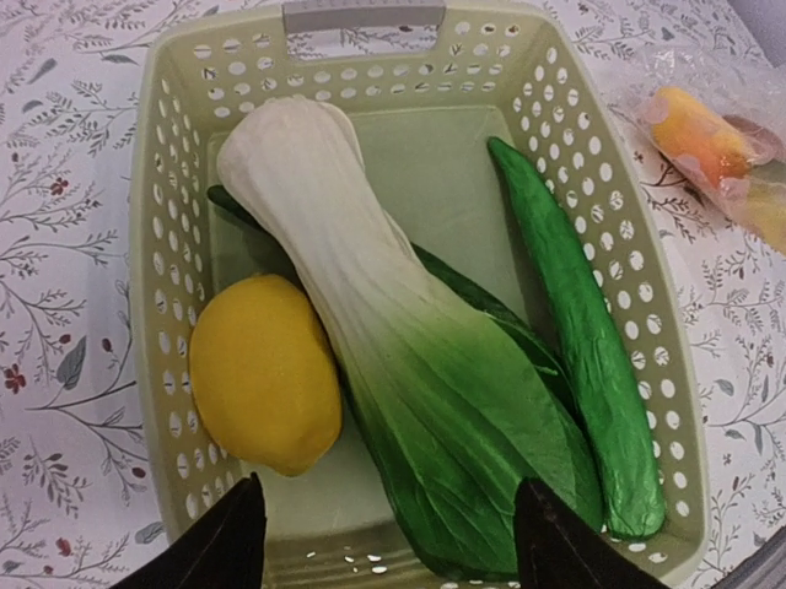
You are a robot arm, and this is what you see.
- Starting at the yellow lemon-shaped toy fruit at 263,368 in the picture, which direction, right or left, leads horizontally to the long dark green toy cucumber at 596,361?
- Right
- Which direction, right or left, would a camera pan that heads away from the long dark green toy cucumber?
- Left
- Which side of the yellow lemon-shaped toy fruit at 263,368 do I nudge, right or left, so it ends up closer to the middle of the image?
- Left
